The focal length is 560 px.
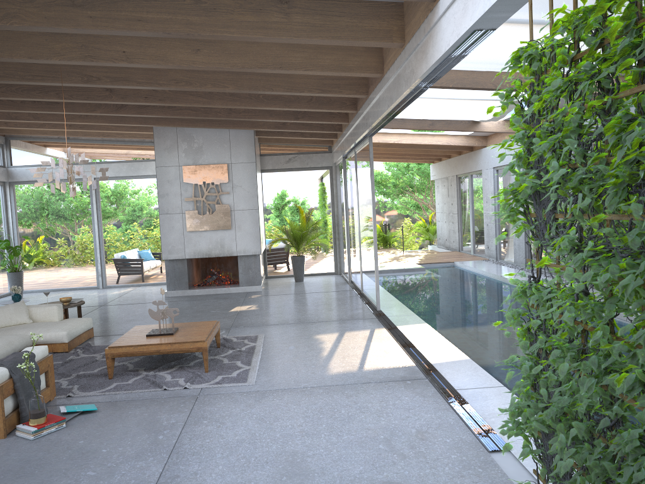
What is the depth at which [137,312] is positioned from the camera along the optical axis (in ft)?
32.4

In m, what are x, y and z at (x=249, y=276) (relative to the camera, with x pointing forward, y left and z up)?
(11.81, 1.54, -0.74)

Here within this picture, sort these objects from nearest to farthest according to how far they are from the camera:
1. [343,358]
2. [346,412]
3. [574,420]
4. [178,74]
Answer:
[574,420] → [346,412] → [343,358] → [178,74]

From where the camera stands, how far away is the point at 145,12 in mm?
4996

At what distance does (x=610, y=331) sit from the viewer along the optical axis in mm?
1993

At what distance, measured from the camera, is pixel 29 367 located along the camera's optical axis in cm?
482

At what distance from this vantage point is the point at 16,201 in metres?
13.4

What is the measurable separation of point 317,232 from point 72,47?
7.14 metres

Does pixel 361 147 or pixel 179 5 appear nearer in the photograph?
pixel 179 5

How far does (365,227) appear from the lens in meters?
9.74

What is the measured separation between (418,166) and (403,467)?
20278 mm

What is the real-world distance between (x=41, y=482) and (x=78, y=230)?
10.9 m

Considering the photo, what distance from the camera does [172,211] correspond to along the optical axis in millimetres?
11497

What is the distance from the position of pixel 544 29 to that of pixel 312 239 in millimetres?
7330

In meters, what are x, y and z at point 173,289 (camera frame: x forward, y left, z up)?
(11.72, 3.13, -1.00)

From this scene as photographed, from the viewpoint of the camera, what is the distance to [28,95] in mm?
8358

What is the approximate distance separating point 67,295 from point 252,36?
9665mm

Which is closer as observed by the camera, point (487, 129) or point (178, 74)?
point (178, 74)

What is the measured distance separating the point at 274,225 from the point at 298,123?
348 centimetres

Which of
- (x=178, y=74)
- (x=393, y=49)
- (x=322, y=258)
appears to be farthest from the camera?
(x=322, y=258)

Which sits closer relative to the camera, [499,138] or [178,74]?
[178,74]

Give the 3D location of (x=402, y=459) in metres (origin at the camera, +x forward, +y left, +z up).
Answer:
(3.65, -0.52, -1.42)

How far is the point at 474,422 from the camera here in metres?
4.18
